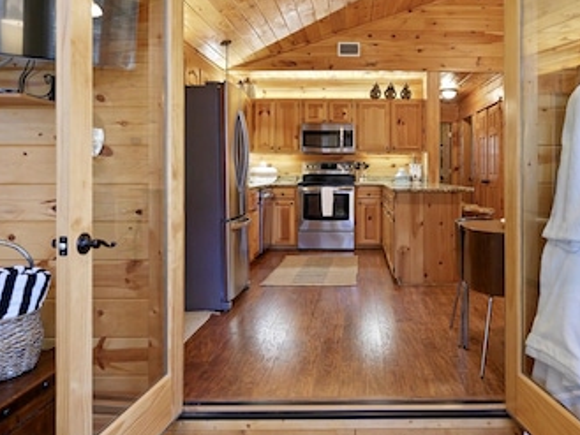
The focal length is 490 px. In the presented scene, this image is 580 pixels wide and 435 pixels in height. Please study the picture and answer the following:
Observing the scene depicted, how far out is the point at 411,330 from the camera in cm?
344

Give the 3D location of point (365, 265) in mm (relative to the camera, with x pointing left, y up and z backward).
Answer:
(-929, -547, -5838)

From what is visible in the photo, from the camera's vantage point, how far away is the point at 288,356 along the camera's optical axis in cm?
305

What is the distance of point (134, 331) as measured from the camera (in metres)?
2.11

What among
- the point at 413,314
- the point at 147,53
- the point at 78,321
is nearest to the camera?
the point at 78,321

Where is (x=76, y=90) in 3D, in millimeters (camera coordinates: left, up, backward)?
(612, 381, -1517)

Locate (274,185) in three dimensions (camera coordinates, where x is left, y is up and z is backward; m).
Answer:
(0.18, 0.47, -6.92)

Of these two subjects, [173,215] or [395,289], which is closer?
[173,215]

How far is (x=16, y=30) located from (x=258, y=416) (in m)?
1.84

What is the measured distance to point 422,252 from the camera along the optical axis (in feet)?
15.5

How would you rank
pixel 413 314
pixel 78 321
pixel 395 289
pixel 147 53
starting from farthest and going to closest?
pixel 395 289, pixel 413 314, pixel 147 53, pixel 78 321

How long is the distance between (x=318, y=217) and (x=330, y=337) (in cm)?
350

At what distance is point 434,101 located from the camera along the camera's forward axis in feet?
19.6

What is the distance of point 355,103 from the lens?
7.06m

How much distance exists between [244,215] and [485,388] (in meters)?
2.75

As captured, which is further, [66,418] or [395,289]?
[395,289]

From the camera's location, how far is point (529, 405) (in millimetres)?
1936

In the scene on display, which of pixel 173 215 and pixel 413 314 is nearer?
pixel 173 215

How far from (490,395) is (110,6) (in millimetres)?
2369

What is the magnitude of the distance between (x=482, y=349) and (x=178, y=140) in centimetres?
208

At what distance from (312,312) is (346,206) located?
292 centimetres

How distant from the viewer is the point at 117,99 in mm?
1993

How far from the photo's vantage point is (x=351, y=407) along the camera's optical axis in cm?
229
